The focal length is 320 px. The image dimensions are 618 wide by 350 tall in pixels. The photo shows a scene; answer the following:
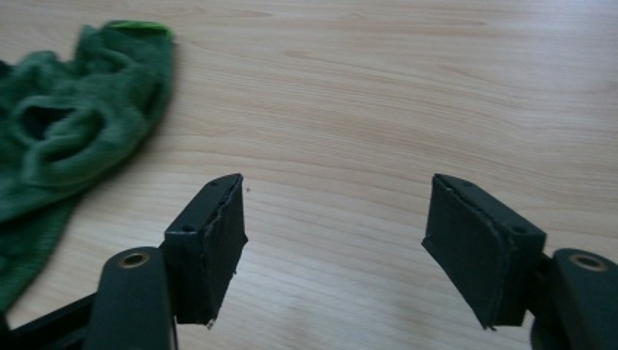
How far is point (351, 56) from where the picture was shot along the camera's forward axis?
23.3 cm

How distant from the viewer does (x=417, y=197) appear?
158 millimetres

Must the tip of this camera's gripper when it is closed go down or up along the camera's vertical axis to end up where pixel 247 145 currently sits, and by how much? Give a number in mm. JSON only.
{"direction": "up", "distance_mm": 25}

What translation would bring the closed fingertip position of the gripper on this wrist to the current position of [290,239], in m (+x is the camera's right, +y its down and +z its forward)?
(-0.017, 0.025, 0.041)

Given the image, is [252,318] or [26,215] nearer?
[252,318]

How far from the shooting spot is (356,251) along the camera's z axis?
145 mm

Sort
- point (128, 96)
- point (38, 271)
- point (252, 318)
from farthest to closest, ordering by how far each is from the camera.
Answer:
point (128, 96), point (38, 271), point (252, 318)

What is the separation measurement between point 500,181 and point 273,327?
128 millimetres

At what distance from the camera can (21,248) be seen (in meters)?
0.16

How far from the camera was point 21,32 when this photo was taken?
33.3 centimetres

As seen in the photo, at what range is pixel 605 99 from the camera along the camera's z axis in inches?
6.97

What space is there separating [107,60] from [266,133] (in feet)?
0.46

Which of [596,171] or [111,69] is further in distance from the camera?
[111,69]

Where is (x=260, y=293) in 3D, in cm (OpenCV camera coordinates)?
(-2.1, 5.3, 14.0)

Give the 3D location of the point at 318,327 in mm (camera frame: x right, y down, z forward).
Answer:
(4, 62, 129)

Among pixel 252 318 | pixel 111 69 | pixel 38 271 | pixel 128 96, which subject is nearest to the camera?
pixel 252 318

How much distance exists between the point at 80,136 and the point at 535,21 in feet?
1.01

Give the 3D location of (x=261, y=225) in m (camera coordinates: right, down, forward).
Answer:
(-0.024, 0.026, 0.160)

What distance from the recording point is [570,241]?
0.14 m

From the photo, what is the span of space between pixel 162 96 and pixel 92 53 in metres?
0.08

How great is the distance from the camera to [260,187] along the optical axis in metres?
0.17

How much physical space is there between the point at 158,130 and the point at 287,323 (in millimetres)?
154

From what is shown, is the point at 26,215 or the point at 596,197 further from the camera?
the point at 26,215

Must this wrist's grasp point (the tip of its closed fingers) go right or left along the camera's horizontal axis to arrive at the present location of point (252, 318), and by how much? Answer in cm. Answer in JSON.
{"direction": "left", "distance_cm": 3.2}

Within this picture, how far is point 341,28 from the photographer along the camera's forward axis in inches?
10.07

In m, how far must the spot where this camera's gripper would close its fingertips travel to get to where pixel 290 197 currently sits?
0.06

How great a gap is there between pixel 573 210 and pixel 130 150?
0.758ft
